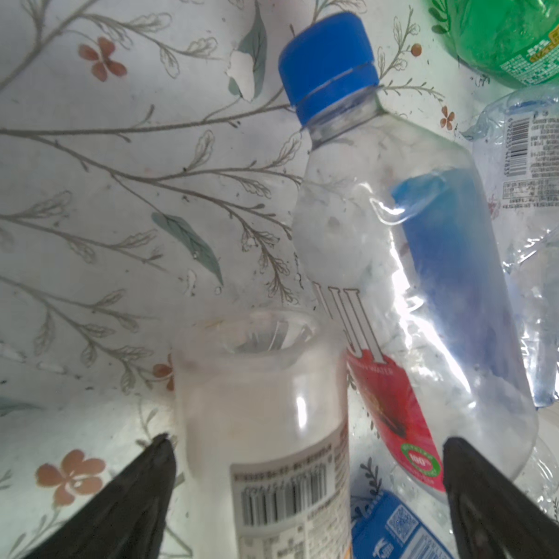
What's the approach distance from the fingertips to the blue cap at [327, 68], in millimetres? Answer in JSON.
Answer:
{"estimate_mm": 51}
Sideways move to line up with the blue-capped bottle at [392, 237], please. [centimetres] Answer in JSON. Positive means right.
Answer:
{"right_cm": 2}
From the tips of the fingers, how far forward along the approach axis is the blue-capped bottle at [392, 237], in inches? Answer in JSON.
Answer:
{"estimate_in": 1}
